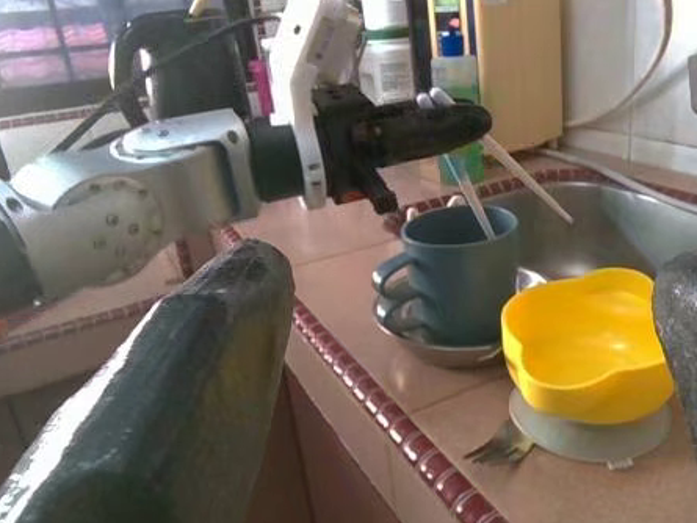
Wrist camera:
To grasp the mug at pixel column 459, row 282, what opening width is needed (millimeters)? Just the number. 99
Which sits in front relative to the camera, the fork at pixel column 508, row 447 or the mug at pixel column 459, row 282? fork
